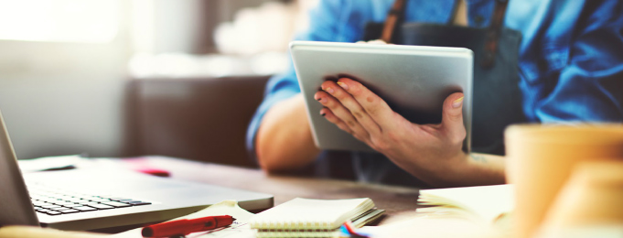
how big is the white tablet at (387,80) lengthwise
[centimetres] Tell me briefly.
Looks like 21.2 centimeters.
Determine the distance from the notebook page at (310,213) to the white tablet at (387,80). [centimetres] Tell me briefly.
Around 22.6 centimeters.
